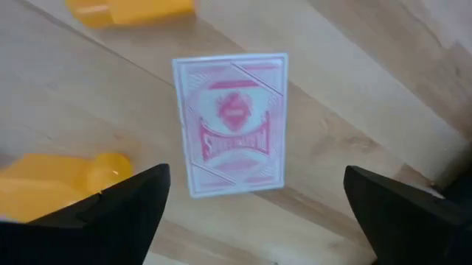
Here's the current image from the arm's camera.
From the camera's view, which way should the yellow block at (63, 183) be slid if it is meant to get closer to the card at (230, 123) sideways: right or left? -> Right.
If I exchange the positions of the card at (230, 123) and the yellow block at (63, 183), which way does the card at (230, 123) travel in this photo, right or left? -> Left.
